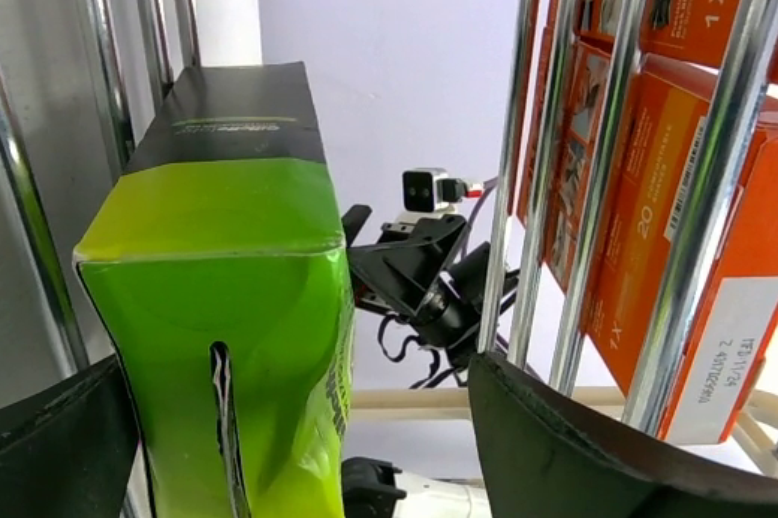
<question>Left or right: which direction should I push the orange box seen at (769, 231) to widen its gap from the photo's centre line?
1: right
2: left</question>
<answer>1</answer>
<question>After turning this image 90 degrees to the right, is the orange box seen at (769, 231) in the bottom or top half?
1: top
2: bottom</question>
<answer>2</answer>
